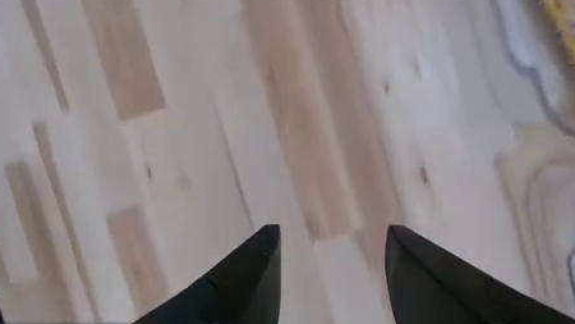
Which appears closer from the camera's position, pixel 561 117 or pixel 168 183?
pixel 561 117

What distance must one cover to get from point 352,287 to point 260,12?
23.7 cm

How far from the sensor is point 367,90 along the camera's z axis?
328mm

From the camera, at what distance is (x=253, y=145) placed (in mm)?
347

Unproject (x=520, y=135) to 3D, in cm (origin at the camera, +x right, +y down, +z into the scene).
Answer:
(17.5, -2.0, 30.8)

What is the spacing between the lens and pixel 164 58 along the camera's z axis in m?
0.357

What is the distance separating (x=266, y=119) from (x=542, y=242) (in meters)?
0.235

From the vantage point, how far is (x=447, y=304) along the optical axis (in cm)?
6.9

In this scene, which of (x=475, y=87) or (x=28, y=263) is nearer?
(x=475, y=87)

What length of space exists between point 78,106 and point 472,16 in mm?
338

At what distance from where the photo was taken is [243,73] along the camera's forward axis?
1.132ft

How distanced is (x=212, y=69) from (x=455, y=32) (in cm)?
19.5

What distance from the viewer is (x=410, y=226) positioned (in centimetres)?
32.6

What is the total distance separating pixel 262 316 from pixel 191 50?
1.018 ft

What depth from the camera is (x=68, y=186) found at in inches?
14.97

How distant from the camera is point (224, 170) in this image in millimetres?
353

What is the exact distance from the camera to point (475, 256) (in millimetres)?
318

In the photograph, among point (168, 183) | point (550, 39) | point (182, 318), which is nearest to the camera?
point (182, 318)

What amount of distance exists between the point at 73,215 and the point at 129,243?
61 mm

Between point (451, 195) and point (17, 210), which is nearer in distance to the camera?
point (451, 195)

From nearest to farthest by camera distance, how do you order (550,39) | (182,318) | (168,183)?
(182,318)
(550,39)
(168,183)

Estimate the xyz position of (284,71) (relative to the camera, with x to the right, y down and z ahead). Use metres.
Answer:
(-0.003, -0.074, 0.339)

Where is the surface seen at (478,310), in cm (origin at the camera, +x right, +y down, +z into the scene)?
(2.9, 2.3, 6.2)
